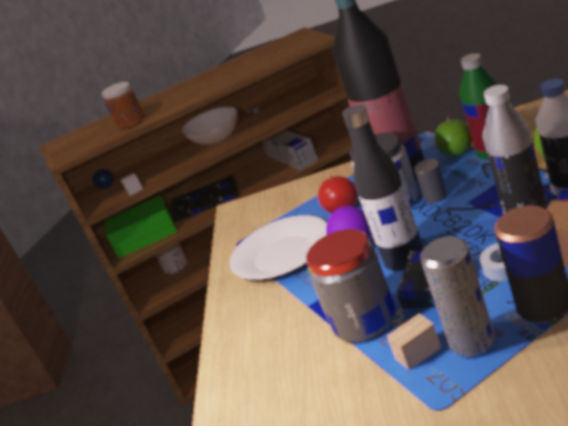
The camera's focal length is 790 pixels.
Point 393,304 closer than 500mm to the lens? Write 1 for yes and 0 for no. 0
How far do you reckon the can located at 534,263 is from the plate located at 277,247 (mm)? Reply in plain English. Roughly 483mm in a straight line.
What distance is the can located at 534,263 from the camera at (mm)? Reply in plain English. I'd estimate 825mm.
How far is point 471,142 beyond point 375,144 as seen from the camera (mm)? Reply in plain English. That's about 264mm.
